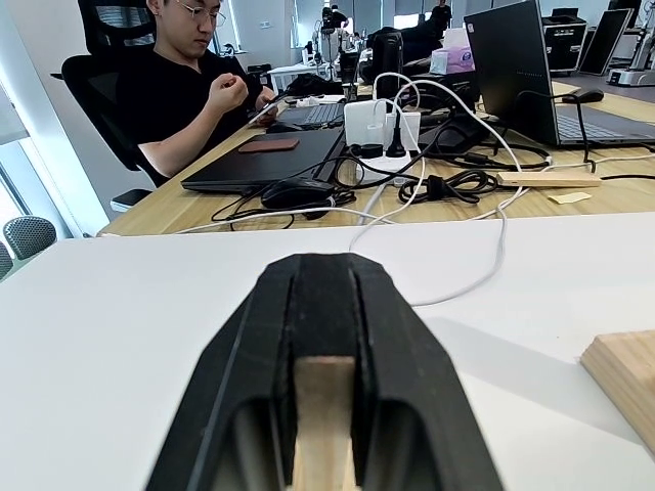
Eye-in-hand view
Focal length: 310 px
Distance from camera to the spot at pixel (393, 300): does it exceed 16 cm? no
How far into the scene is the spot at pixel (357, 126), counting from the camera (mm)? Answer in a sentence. Along the camera's viewing axis, the spot at pixel (357, 126) is 571 mm out.
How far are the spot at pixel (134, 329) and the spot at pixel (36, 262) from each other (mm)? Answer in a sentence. The estimated distance from the spot at pixel (36, 262) to the spot at pixel (134, 329) is 236 mm.
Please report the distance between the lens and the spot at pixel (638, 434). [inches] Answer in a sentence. Looking through the camera, the spot at pixel (638, 434) is about 6.4 in away.
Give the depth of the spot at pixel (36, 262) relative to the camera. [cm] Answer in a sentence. The spot at pixel (36, 262) has a depth from the camera of 38.6 cm.
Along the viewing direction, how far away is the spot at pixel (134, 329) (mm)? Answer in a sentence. From the lens, the spot at pixel (134, 329) is about 268 mm away.
